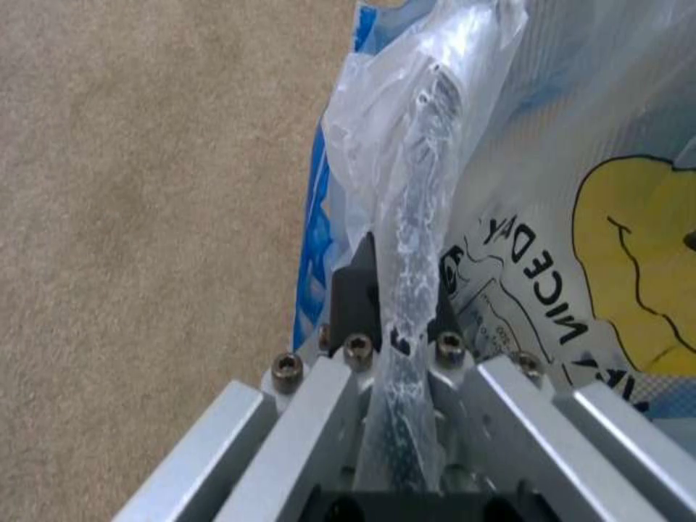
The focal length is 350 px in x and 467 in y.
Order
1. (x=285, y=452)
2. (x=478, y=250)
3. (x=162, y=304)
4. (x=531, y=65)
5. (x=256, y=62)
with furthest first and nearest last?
1. (x=256, y=62)
2. (x=162, y=304)
3. (x=478, y=250)
4. (x=531, y=65)
5. (x=285, y=452)

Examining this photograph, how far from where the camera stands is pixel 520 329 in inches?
10.06

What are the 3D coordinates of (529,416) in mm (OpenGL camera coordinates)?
(38, -24, -74)

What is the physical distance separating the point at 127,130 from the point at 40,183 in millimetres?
88

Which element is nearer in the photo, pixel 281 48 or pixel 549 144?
pixel 549 144

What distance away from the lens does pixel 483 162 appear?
8.50 inches

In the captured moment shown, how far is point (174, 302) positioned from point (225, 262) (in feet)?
0.18

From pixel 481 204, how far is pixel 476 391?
16.6 centimetres

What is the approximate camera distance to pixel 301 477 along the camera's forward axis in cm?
6.7

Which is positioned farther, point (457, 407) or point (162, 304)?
point (162, 304)

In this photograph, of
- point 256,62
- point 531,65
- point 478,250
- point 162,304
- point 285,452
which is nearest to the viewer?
point 285,452

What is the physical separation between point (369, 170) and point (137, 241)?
0.31 metres

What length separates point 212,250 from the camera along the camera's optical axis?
36.4 cm

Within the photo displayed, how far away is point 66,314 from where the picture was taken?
0.32 metres

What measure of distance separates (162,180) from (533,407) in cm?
39.0

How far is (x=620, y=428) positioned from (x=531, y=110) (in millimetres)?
154

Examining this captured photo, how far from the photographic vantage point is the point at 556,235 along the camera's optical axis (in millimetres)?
215

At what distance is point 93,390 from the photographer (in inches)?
12.04

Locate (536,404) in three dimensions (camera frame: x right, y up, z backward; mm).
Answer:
(41, -23, -77)

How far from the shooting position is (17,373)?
296mm

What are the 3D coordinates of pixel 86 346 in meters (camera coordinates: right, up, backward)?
(-0.238, -0.055, -0.313)

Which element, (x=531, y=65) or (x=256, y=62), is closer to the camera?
(x=531, y=65)

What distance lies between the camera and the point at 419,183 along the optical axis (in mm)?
107
